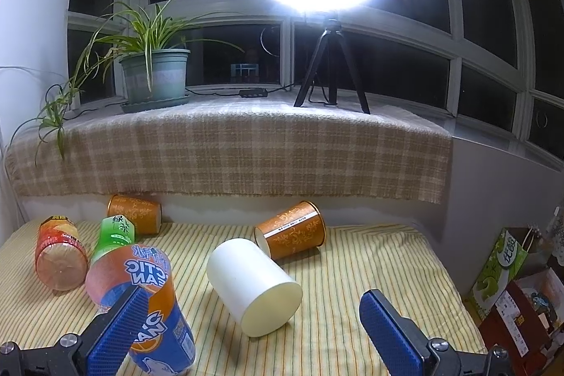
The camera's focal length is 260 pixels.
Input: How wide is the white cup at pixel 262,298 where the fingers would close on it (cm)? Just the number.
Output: 6.6
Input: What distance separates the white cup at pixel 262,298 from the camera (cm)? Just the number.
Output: 22.2
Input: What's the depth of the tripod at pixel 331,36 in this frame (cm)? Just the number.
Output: 32.5
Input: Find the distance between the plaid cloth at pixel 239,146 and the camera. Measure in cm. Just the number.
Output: 36.4
